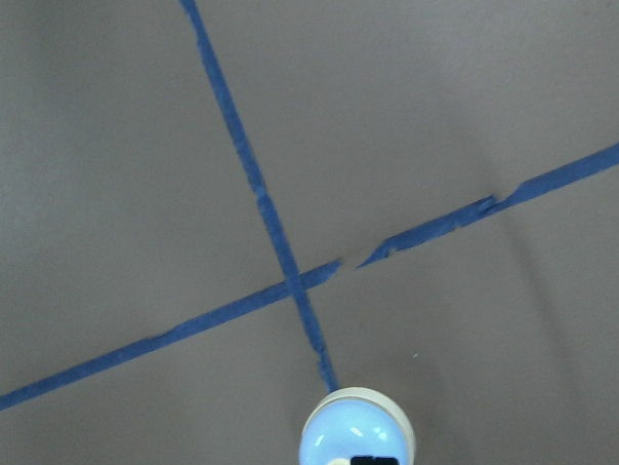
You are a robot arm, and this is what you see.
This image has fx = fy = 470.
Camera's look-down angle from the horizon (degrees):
74
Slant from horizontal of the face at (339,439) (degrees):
17
